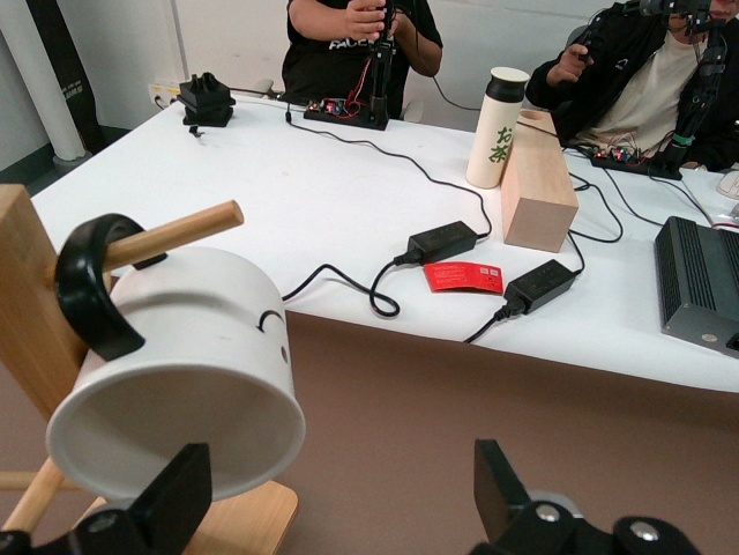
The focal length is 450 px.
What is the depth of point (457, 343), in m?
0.57
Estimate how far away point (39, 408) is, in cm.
20.0
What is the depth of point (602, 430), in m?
0.49
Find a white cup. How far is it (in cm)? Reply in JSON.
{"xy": [121, 399], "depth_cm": 20.5}
